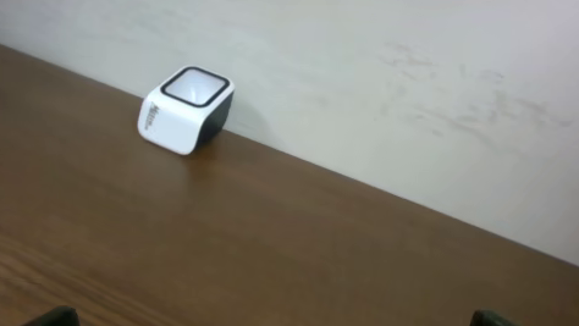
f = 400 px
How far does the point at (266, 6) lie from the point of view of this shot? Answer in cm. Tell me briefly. Roughly 58.1 cm from the viewpoint.
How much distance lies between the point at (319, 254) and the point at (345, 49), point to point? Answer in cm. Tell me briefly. I get 30.3 cm.
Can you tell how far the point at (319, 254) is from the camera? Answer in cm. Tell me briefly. I'd estimate 42.9 cm.
